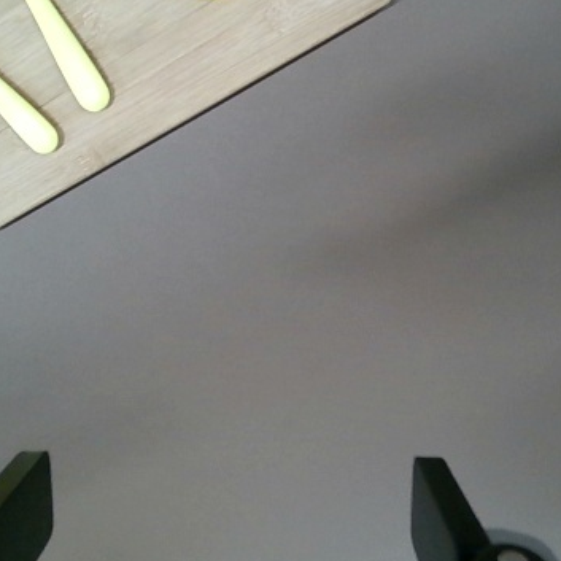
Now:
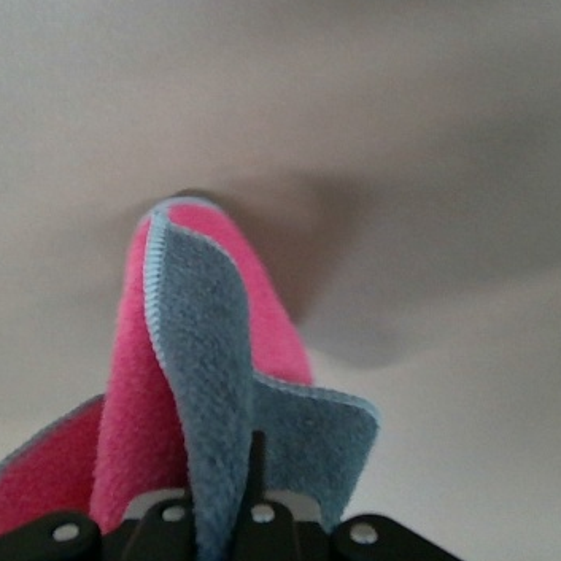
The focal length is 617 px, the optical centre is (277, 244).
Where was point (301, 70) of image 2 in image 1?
[238, 319]
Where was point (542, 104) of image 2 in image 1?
[361, 312]
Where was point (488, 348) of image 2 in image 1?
[387, 445]
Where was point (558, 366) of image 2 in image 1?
[435, 451]
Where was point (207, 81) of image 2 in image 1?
[197, 332]
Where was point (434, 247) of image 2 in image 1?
[333, 392]
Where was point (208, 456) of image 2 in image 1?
moved
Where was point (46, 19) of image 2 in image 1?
[123, 319]
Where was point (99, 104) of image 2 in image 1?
[151, 350]
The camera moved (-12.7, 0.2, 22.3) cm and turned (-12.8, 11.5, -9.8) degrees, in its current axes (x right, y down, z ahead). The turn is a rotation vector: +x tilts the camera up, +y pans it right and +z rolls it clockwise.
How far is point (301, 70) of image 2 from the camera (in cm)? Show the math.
Same point in image 1: (238, 319)
Lens distortion: small
Without the rotation = (238, 319) rotated by (12.8, -11.5, 9.8) degrees = (110, 162)
Shift in x = 110 - 301 = -191 px
Pixels from centre = 110 - 277 = -167 px
Depth = (focal length * move right - pixels from centre * move ahead) / shift = (617 * (-12.7) - (-167) * 22.3) / (-191) = (-7835.9 - (-3724.1)) / (-191) = -4111.8 / (-191) = 21.5 cm
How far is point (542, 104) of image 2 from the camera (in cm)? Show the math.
Same point in image 1: (361, 312)
Lens distortion: small
Without the rotation = (361, 312) rotated by (12.8, -11.5, 9.8) degrees = (236, 176)
Shift in x = 236 - 542 = -306 px
Pixels from centre = 236 - 277 = -41 px
Depth = (focal length * move right - pixels from centre * move ahead) / shift = (617 * (-12.7) - (-41) * 22.3) / (-306) = (-7835.9 - (-914.3)) / (-306) = -6921.6 / (-306) = 22.6 cm
